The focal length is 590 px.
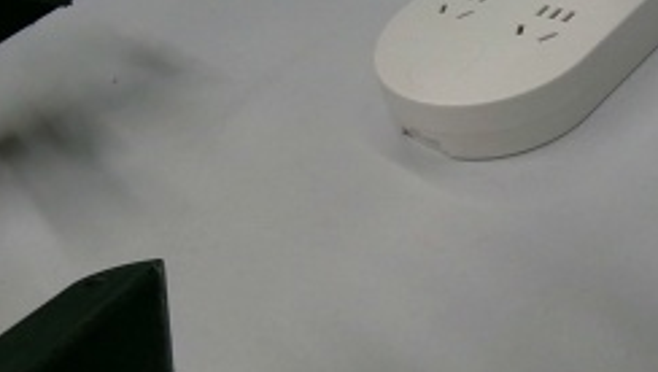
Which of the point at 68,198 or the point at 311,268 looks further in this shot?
the point at 68,198

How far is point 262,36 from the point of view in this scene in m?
0.38

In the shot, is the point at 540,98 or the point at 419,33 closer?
the point at 540,98

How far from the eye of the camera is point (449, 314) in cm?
19.6

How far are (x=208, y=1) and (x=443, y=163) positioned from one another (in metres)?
0.27

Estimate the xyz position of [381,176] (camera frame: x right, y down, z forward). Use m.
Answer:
(0.023, -0.004, 0.255)

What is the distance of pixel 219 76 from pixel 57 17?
24.2 cm

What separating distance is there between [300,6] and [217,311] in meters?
0.23

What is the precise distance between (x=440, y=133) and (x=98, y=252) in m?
0.17

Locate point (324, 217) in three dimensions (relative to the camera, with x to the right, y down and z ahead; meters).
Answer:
(-0.001, 0.014, 0.251)

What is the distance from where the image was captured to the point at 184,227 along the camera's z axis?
0.28 meters

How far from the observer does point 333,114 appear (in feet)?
0.98

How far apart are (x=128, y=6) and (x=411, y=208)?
0.35 m

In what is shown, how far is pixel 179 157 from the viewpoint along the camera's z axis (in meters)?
0.32

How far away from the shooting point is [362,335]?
204 mm

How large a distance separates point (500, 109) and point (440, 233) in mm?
51

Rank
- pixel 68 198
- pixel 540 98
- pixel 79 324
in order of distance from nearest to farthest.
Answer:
pixel 79 324, pixel 540 98, pixel 68 198

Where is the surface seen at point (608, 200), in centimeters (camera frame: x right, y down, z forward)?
(10.0, 0.5, 20.1)

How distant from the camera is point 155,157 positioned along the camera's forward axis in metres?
0.33

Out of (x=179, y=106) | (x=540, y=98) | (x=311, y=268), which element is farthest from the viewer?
(x=179, y=106)

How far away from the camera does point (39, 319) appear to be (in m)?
0.08

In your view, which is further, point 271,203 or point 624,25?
point 271,203

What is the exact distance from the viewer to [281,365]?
0.684 feet
